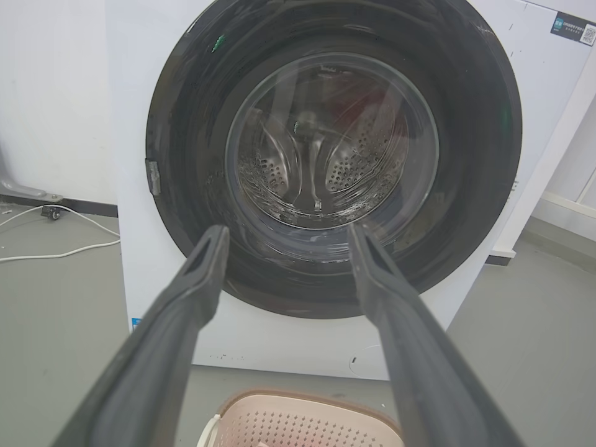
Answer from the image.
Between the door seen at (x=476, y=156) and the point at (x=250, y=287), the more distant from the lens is the point at (x=250, y=287).
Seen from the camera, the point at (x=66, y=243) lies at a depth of 37.1in.
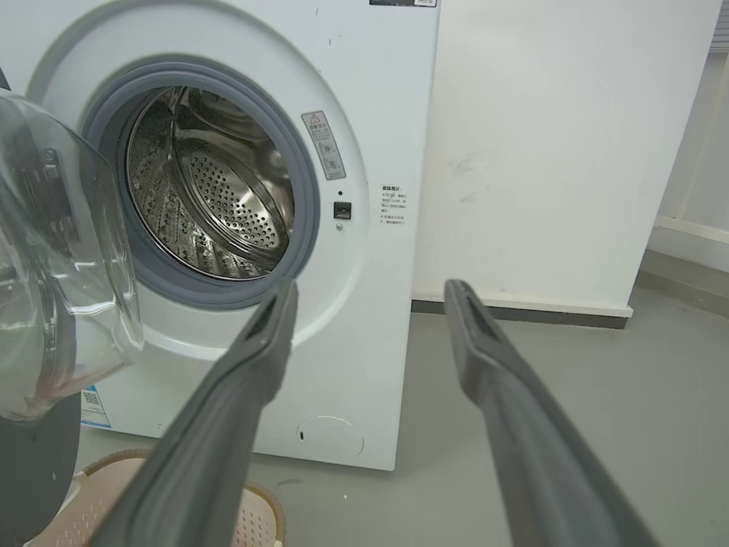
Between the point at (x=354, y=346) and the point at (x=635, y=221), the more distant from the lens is the point at (x=635, y=221).
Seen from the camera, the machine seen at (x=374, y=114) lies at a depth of 16.3in.
